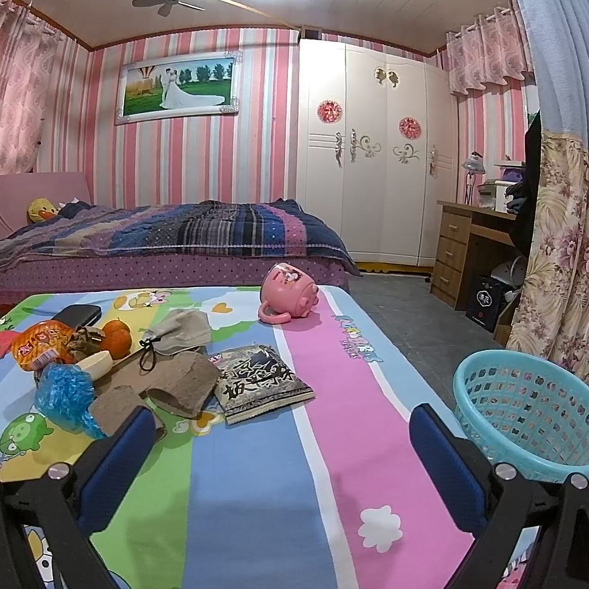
Input: Which way across the photo must the pink mug be dragged so that it reaches the blue basket at (528, 412)? Answer right or left.
Output: Right
Input: With respect to the picture, does the blue basket at (528, 412) head down or up to reach the pink mug?
Output: Up
Input: Is the pink mug slimmer than 17 cm?
Output: Yep
